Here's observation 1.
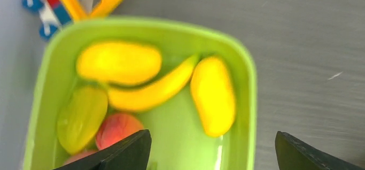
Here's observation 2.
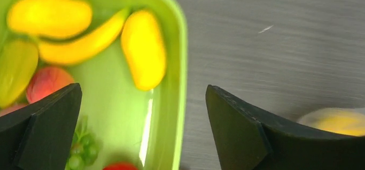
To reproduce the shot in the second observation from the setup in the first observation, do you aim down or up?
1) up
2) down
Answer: 2
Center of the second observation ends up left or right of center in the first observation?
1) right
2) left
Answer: 1
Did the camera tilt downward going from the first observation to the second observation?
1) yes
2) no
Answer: 1
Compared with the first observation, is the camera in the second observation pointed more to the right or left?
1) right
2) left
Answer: 1
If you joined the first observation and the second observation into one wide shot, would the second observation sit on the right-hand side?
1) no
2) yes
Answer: 2
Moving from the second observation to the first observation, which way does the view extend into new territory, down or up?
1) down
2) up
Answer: 2
